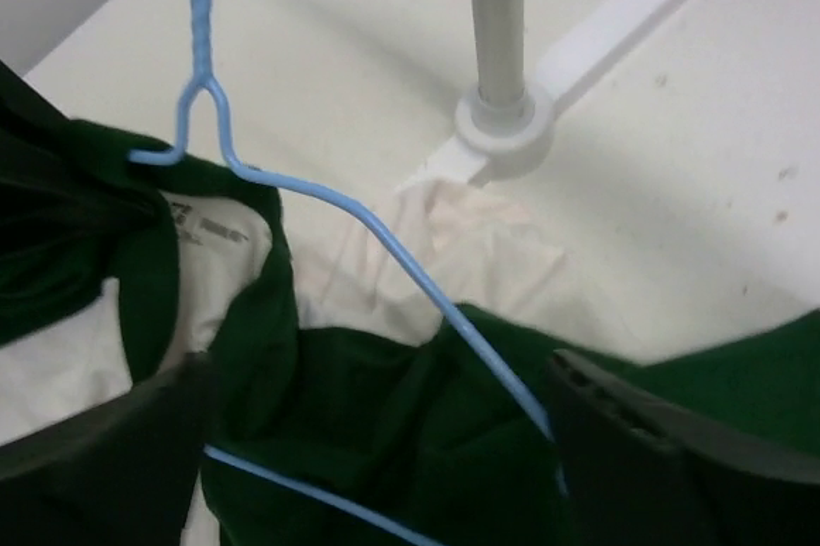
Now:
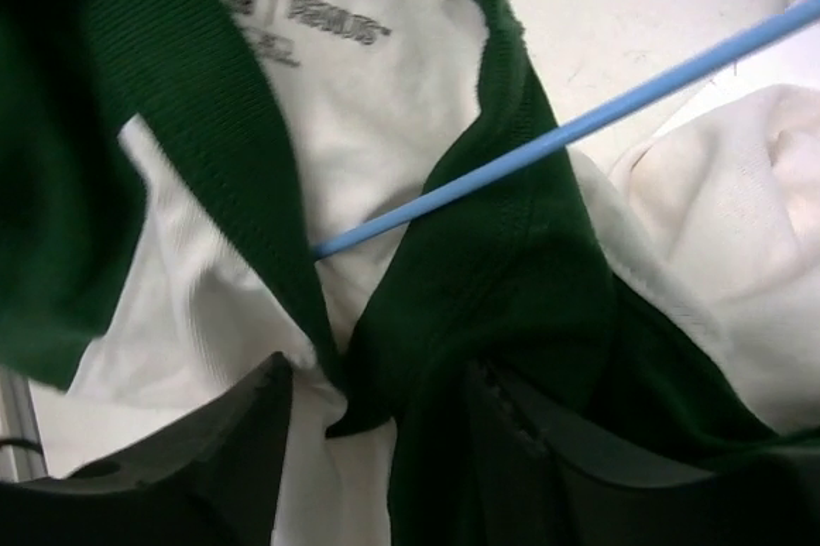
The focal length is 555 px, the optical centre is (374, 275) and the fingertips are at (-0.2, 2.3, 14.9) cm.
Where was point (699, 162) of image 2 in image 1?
[397, 211]
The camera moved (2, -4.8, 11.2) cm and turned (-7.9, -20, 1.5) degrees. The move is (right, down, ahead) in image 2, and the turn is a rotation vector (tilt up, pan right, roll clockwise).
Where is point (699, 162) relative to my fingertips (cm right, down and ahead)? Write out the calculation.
Same point in image 1: (397, 211)
Lens distortion: too large to triangulate
Estimated depth ~ 16.5 cm
Right of the camera ~ 9.9 cm
Down from the camera ~ -3.4 cm
From the fingertips = (right, down, depth) - fingertips = (9.9, -3.4, 16.5) - (-0.2, 2.3, 14.9) = (10.1, -5.7, 1.6) cm
Between the fingers? no
